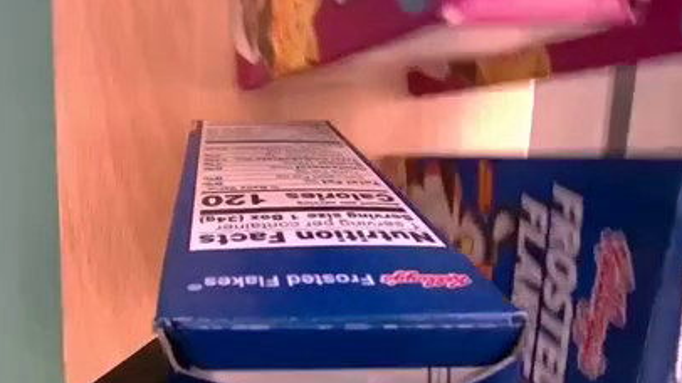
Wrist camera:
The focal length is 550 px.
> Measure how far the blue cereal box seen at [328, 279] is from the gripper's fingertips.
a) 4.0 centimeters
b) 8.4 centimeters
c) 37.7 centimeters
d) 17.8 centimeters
a
